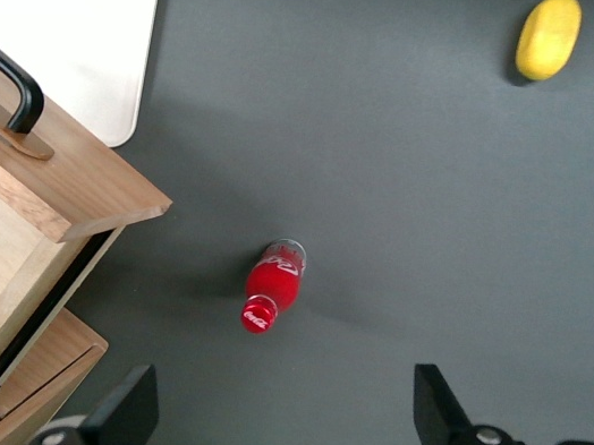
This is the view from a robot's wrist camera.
1. Estimate depth: the surface at (347, 59). Roughly is fine.
501 millimeters
2. distance the surface at (407, 2) and the surface at (583, 413)
Roughly is fine.
563 millimeters
3. Please tell me the depth of the surface at (342, 25) as seen from the camera. Roughly is fine.
494 millimeters
4. Estimate how far from the lens the surface at (583, 413) is. Roughly is fine.
558 millimeters
5. What's the depth to the surface at (320, 427)? Roughly is fine.
591 millimeters
6. What's the z-distance of the surface at (348, 161) from the camera? Roughly is fine.
522 millimeters
7. Distance of the surface at (388, 140) from the lens? Roughly is fine.
514 millimeters
